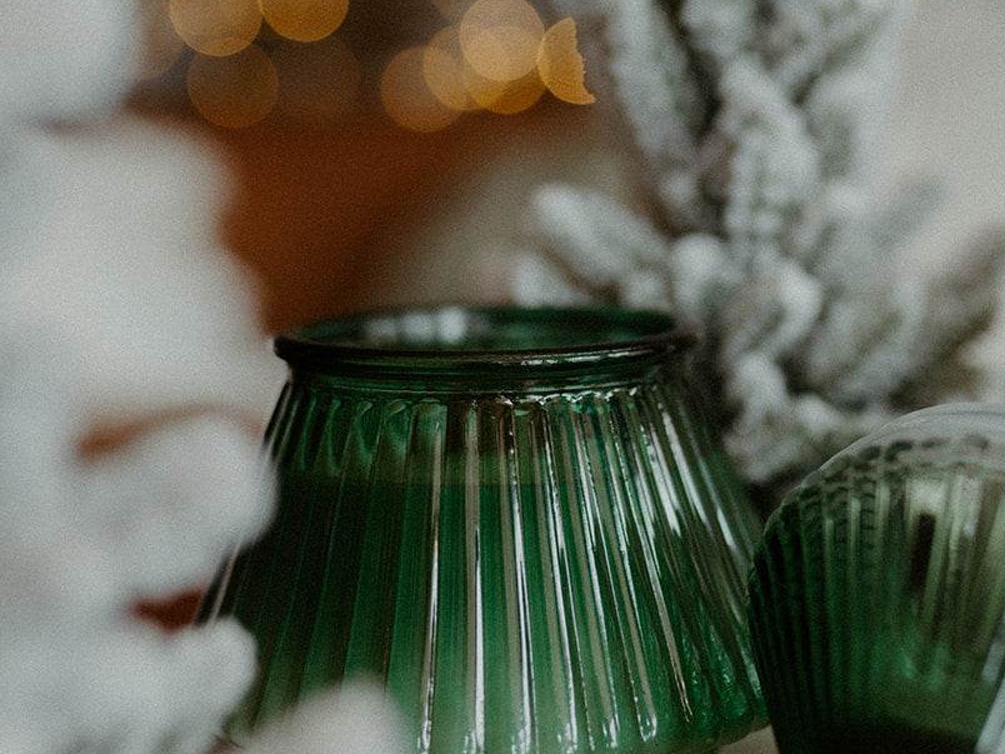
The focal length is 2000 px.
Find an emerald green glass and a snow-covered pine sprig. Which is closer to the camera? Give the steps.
Emerald green glass: pixel (504, 553), depth ≈ 44.6 cm
Snow-covered pine sprig: pixel (754, 64), depth ≈ 57.5 cm
Depths: 44.6 < 57.5
Answer: emerald green glass
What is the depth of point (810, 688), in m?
0.410
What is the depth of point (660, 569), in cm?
46.4
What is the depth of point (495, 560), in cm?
44.5
